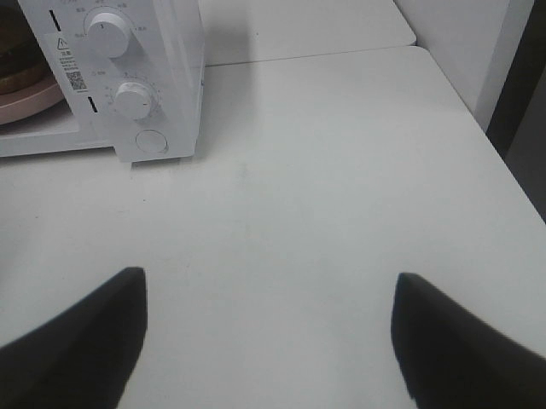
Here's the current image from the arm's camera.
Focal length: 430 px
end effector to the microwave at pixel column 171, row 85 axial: 357 mm.
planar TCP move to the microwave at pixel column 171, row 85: Left 99 mm, up 14 mm.
